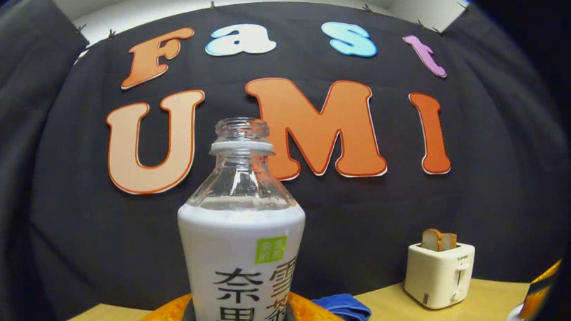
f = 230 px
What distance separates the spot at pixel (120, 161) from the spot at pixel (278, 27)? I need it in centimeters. About 73.2 centimetres
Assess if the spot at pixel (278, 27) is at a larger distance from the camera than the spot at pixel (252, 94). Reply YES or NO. YES
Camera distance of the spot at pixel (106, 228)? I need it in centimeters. About 38.3 centimetres
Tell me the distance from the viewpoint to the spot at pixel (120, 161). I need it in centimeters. About 44.2 centimetres
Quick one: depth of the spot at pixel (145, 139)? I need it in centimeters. About 47.8 centimetres
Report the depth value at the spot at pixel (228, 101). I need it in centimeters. About 53.3 centimetres
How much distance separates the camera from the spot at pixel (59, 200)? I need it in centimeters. About 37.2 centimetres
